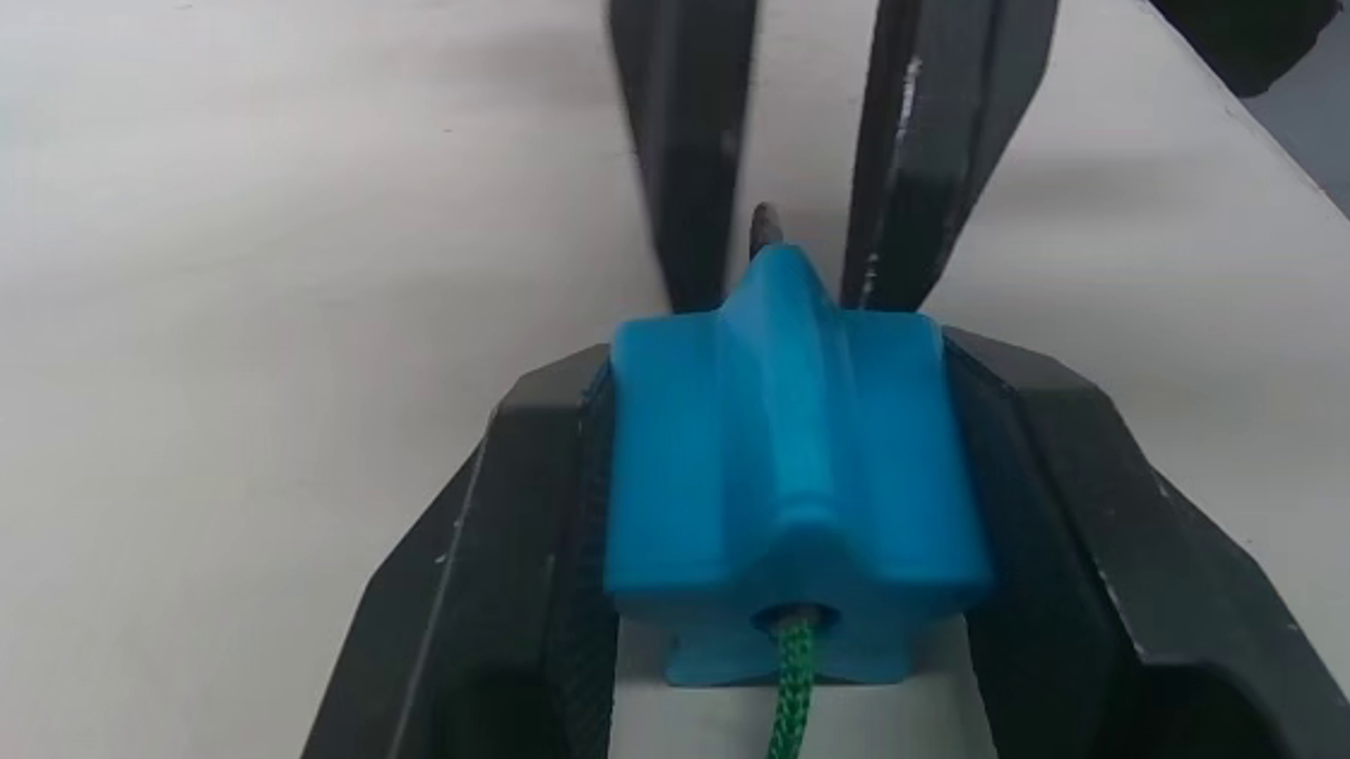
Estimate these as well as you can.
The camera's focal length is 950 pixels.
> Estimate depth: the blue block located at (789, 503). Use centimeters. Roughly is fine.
7
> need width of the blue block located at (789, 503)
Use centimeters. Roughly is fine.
3
